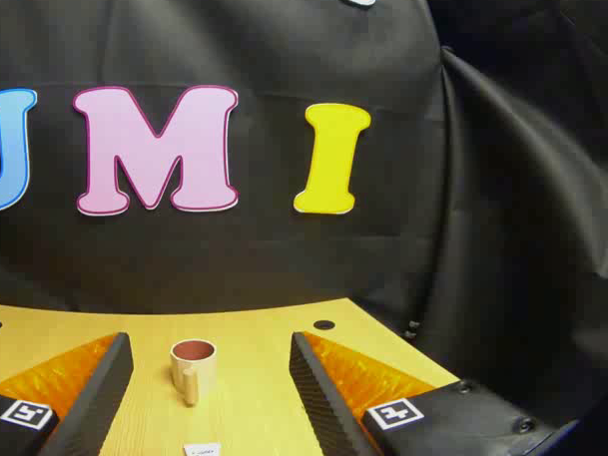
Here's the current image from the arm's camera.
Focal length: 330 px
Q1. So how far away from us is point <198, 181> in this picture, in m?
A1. 0.645 m.

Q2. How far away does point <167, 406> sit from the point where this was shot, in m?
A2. 0.403 m.

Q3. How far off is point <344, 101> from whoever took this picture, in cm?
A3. 73.8 cm.

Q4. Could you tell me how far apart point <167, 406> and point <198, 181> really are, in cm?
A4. 50.8 cm.

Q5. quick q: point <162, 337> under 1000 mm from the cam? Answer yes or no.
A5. Yes.

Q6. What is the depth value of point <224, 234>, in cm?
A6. 71.9 cm.

